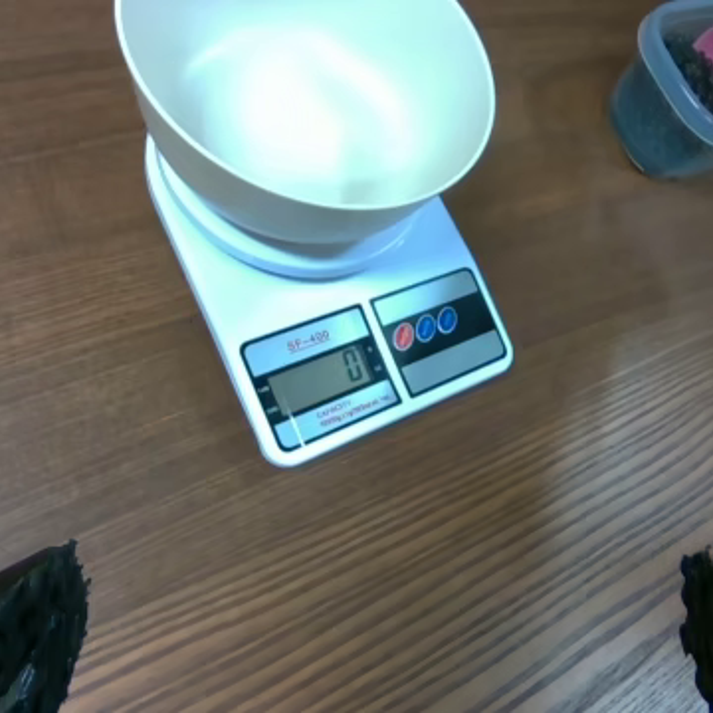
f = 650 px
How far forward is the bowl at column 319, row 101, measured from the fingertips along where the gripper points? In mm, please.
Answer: Approx. 297 mm
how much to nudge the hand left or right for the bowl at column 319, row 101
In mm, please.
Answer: Left: 41 mm
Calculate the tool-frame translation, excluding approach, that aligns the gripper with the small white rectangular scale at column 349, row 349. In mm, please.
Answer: Left: 24 mm, then down: 67 mm
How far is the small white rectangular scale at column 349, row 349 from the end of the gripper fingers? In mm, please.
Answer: Approx. 233 mm
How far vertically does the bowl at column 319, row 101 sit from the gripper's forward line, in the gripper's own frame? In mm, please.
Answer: Up: 44 mm
